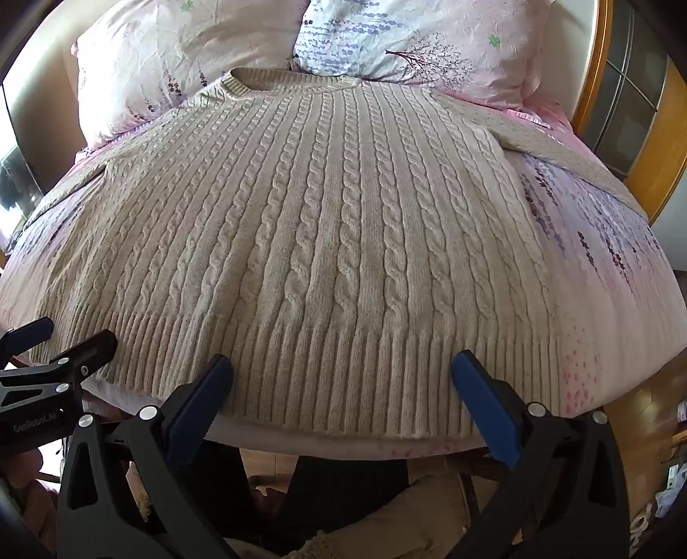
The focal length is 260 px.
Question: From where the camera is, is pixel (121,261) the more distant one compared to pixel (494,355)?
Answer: Yep

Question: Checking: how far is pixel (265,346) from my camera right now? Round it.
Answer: 11 centimetres

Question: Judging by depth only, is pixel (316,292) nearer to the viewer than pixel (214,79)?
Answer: Yep

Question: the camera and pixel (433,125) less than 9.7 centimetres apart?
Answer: Nope

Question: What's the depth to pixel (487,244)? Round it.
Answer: 14 centimetres

